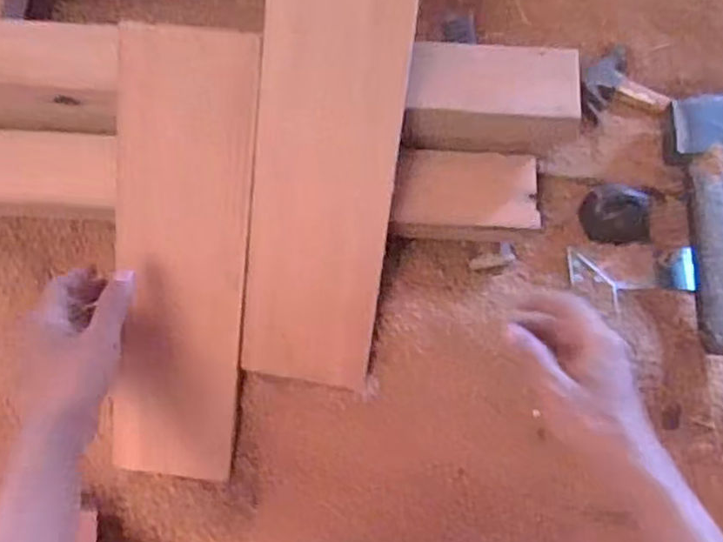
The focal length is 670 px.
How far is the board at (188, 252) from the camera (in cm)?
57.5
